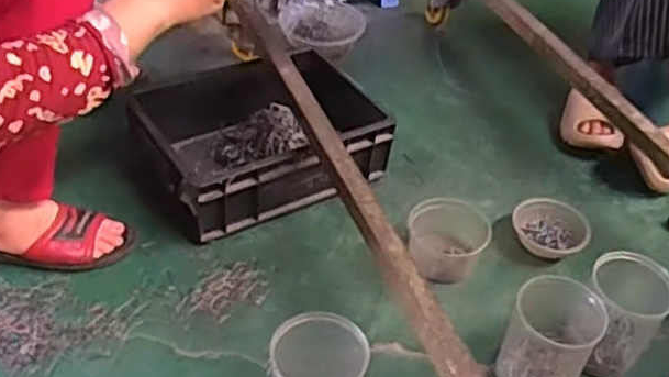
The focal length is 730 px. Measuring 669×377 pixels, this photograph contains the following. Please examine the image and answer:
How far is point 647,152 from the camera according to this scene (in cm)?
111.4

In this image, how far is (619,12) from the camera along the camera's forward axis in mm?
1233

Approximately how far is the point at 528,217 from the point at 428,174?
0.599ft

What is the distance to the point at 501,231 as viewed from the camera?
3.629ft

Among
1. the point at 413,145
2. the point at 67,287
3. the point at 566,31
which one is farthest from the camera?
the point at 566,31

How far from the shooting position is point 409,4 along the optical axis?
1677 millimetres

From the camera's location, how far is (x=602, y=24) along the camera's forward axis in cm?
128.2

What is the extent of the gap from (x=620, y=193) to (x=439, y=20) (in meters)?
0.57

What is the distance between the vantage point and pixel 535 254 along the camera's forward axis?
1064mm

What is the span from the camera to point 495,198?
3.794 feet

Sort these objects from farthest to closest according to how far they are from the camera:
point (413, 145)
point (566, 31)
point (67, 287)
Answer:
point (566, 31) → point (413, 145) → point (67, 287)

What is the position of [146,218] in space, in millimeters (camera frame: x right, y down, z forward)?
(-269, 43, 1071)

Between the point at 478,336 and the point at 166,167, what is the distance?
1.591 ft

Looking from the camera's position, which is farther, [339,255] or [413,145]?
[413,145]

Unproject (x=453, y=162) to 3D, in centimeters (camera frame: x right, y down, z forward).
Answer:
(19.5, -4.3, 119.8)

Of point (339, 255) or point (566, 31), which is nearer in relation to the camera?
point (339, 255)

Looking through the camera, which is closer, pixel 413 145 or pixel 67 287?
pixel 67 287

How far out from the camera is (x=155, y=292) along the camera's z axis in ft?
3.19

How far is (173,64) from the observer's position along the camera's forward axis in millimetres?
1367

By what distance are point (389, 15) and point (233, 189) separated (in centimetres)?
75.7

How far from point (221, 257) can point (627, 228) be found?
63.9 cm

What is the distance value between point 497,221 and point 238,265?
397mm

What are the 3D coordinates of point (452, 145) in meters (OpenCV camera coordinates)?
(0.199, -0.072, 1.231)
